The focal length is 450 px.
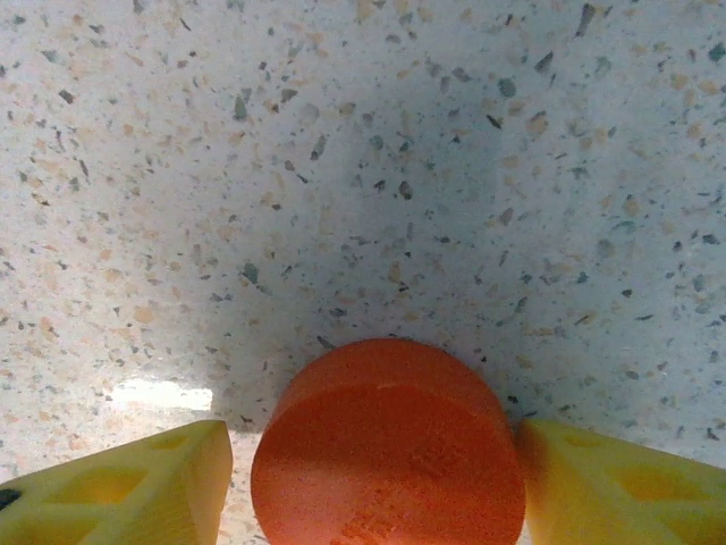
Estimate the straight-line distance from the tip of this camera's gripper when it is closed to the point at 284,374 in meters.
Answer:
0.02

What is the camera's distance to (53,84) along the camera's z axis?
8.5 cm

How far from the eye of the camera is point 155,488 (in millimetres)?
64

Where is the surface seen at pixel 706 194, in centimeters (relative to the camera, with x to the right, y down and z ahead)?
(6.0, -1.4, 7.7)

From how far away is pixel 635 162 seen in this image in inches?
3.03

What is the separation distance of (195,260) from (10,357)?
54 millimetres

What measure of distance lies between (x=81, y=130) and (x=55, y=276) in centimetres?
3.2

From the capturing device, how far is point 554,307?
0.280 ft

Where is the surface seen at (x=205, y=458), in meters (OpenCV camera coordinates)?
(-0.029, 0.033, 0.080)

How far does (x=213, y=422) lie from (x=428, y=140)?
6.8cm

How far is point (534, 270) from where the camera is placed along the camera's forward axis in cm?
8.4

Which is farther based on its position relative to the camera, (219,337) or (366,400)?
(219,337)

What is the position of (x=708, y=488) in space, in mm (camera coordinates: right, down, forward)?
(49, 30, 63)

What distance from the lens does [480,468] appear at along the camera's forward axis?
7.6 centimetres

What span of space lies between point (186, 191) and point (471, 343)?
0.06 metres

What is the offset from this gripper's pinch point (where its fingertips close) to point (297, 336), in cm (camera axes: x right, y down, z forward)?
(-1.5, -2.2, 0.0)

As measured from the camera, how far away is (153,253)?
9.2 centimetres

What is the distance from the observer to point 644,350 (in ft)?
0.28

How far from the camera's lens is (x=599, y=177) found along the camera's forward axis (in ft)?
0.26

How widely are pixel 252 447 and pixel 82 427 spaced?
4.2cm

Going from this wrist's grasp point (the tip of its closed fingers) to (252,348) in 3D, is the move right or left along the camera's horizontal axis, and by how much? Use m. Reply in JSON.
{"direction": "left", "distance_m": 0.025}
